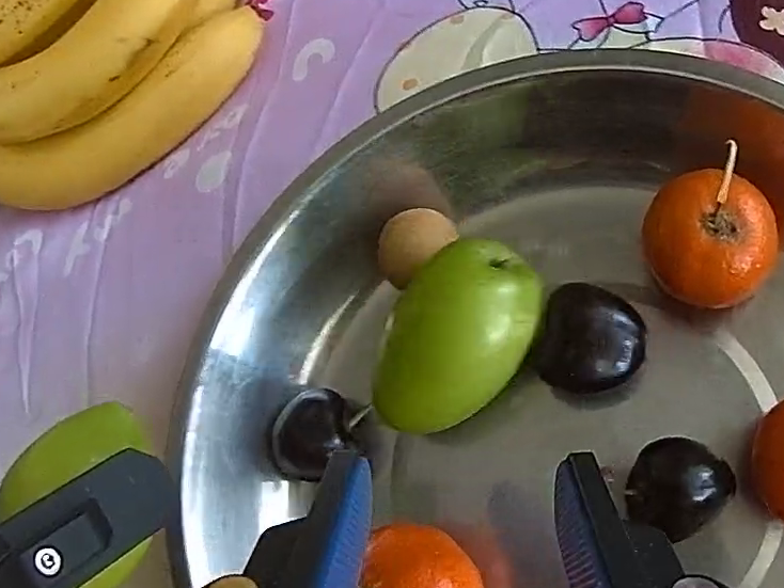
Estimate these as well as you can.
**Question:** Verify: width of the green fruit at (464,321) > 60 mm? (Y/N)
**Answer:** N

**Question:** which one is more distant the green fruit at (464,321) or the small tan fruit at (417,235)
**Answer:** The small tan fruit

**Question:** What is the longest measurement of the green fruit at (464,321), in millimeters?
**Answer:** ~56 mm

